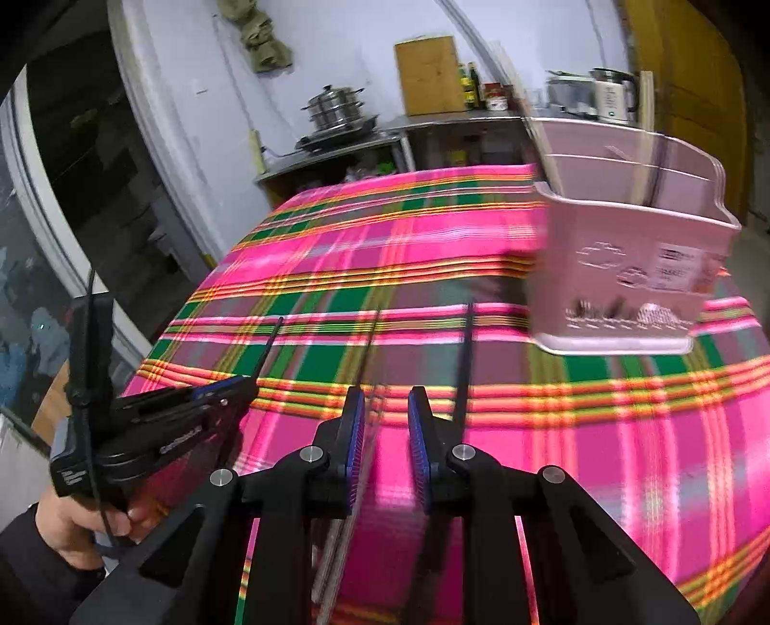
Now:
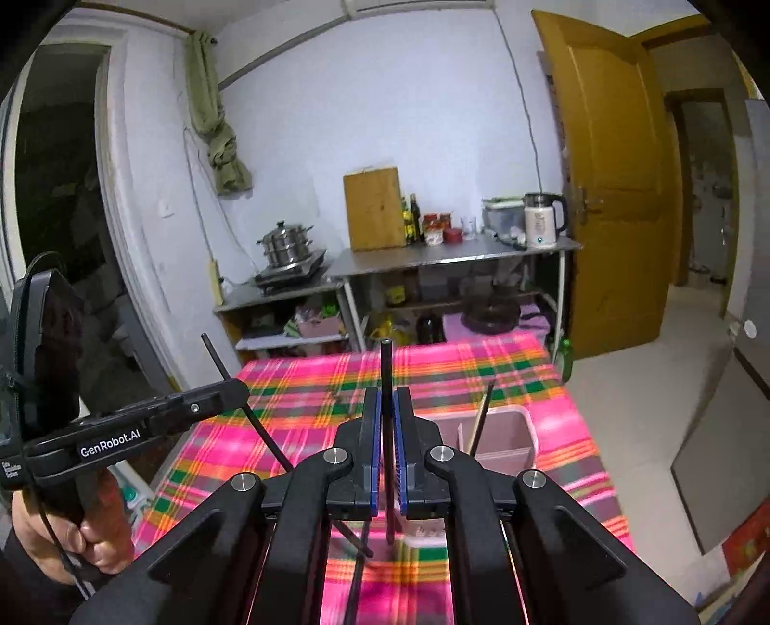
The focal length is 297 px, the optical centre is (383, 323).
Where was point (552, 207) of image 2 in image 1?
[623, 85]
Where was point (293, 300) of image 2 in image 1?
[343, 159]
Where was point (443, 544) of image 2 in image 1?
[598, 352]
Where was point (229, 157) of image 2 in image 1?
[265, 38]
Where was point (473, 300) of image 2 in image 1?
hidden
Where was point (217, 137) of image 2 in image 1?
[250, 22]
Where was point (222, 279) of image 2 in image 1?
[263, 149]
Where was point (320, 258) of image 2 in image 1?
[372, 120]
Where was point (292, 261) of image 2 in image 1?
[342, 121]
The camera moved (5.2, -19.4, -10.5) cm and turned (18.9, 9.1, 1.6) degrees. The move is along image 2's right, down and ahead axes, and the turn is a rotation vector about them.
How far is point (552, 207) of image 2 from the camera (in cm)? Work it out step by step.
Match in image 1: (623, 85)
Lens distortion: too large to triangulate
Depth by eye ≈ 106.1 cm
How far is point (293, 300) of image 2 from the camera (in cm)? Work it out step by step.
Match in image 1: (343, 159)
Lens distortion: too large to triangulate
Depth by eye ≈ 153.0 cm
